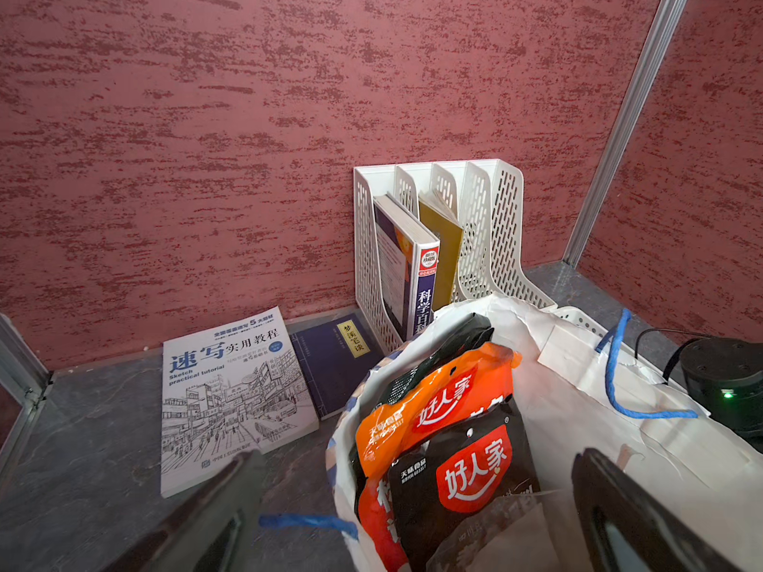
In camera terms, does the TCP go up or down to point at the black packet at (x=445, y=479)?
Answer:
Down
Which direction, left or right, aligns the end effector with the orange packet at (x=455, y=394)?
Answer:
Right
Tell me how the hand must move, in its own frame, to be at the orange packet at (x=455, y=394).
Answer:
Right by 3.4 cm; down by 13.3 cm; forward by 16.1 cm
